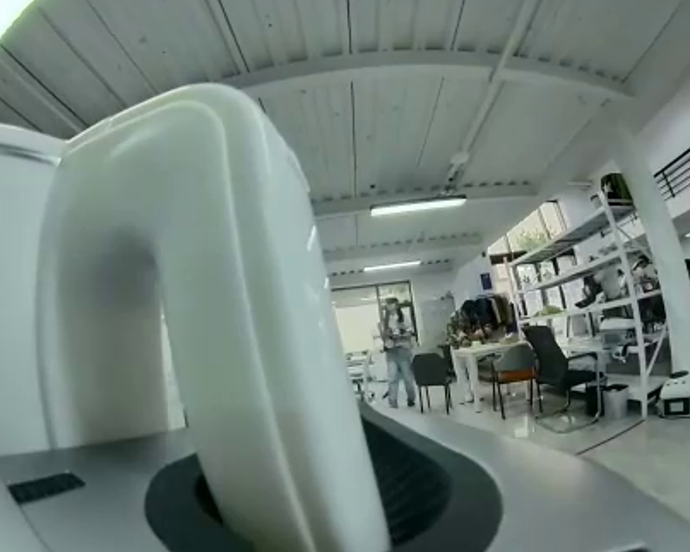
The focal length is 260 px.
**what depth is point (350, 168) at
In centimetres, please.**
Approximately 287.8 centimetres.

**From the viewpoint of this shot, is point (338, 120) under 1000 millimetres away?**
No.

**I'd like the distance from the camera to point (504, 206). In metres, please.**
Approximately 3.919 metres.

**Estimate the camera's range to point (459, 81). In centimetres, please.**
Approximately 179.7 centimetres.

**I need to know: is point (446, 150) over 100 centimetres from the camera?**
Yes.

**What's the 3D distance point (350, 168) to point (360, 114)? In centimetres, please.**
Approximately 79.9 centimetres.

